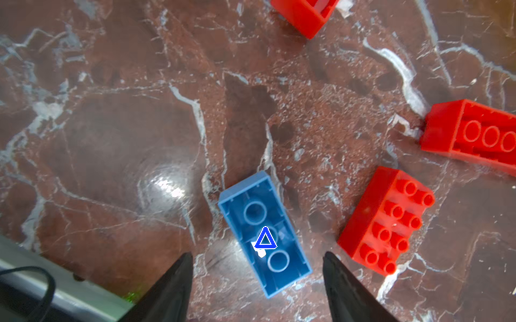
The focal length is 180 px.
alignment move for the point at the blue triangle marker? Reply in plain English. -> Needs 0.6cm to the right and 0.0cm up to point at the point at the blue triangle marker.
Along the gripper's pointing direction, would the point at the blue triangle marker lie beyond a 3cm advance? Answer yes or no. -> no
